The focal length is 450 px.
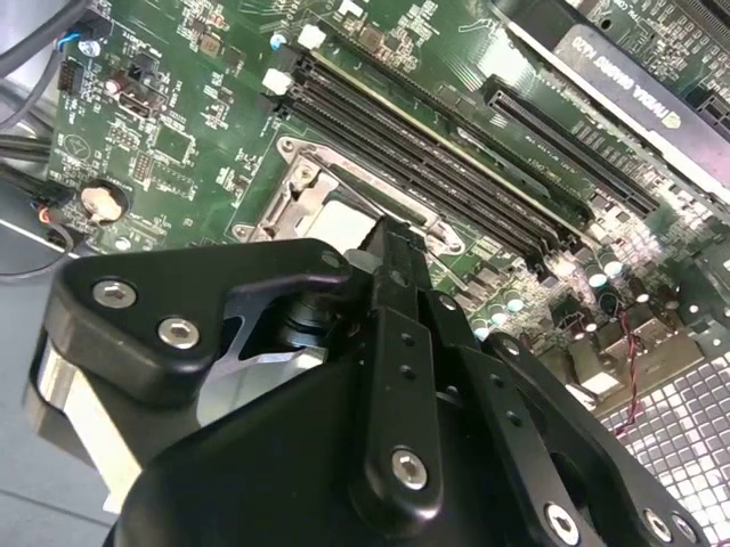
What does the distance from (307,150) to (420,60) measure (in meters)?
0.061

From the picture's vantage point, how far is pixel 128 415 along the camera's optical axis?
6.8cm

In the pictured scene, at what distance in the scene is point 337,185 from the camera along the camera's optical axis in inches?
8.14

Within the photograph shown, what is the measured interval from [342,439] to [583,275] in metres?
0.199

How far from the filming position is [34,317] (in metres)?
0.216

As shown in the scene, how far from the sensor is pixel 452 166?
0.201 metres

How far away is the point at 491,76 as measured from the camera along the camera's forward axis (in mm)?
177

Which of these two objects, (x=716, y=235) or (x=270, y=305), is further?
(x=716, y=235)

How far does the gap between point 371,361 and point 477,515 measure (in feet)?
0.102

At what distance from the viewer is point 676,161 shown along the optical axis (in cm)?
12.0

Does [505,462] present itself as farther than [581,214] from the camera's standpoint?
No

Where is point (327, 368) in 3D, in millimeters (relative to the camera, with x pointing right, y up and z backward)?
(-7, -19, -88)

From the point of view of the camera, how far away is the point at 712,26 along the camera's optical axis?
6.24 inches

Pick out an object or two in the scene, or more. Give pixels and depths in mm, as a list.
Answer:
- cpu [343,227]: 218 mm

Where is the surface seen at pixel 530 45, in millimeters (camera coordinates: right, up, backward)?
(41, 55, -109)

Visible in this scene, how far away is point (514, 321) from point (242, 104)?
18.3cm

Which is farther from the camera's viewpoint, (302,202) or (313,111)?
(302,202)

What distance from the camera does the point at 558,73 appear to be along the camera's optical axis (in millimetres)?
111
